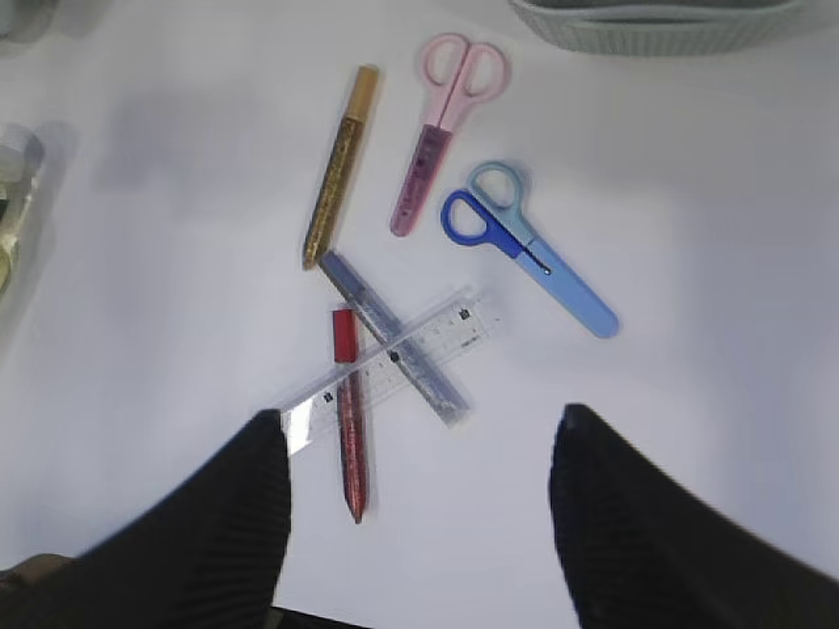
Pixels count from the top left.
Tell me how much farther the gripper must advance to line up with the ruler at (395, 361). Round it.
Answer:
Roughly 23cm.
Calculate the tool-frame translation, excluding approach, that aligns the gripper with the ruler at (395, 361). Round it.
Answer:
1cm left, 12cm down.
